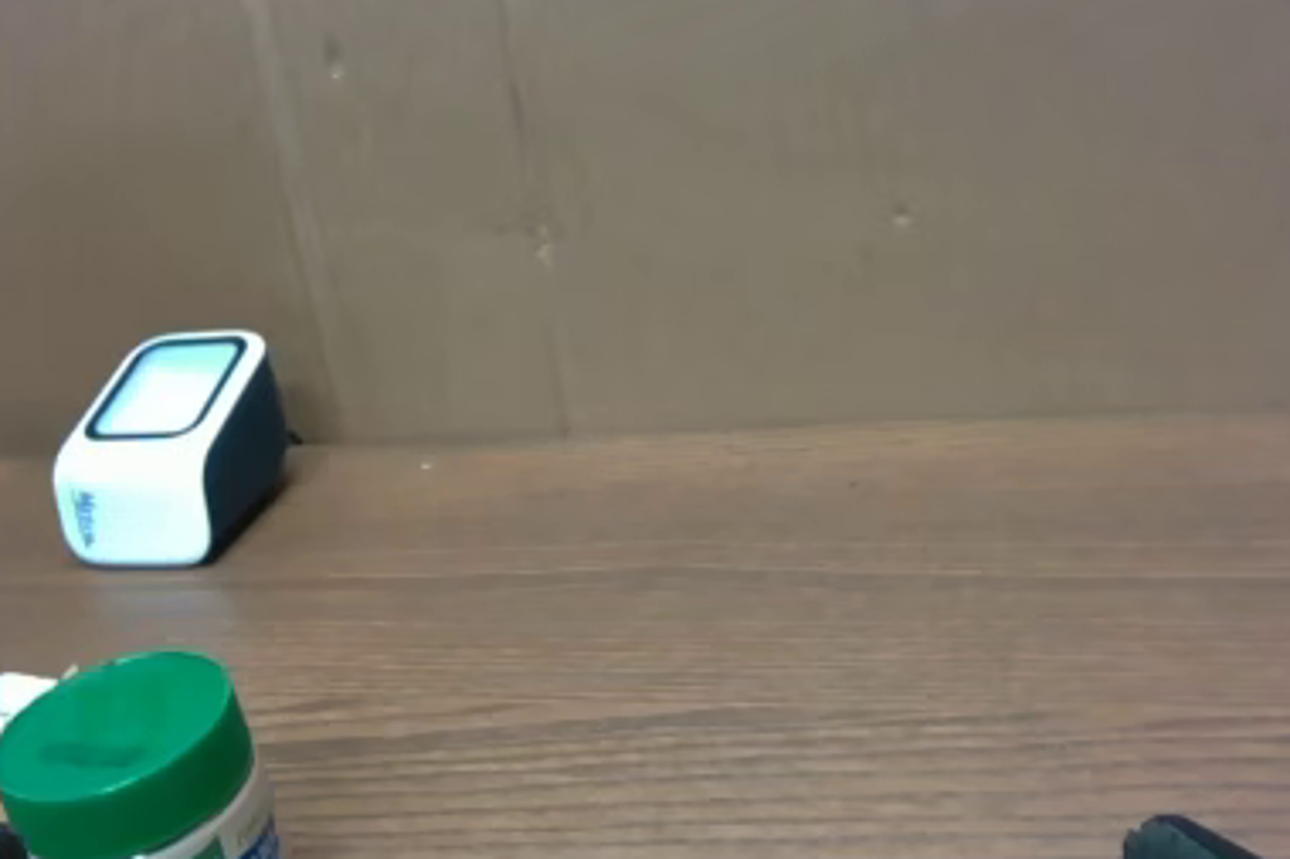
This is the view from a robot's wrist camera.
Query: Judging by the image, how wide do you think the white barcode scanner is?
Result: Approx. 4.5 in
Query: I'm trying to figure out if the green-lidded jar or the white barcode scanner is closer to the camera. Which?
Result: The green-lidded jar
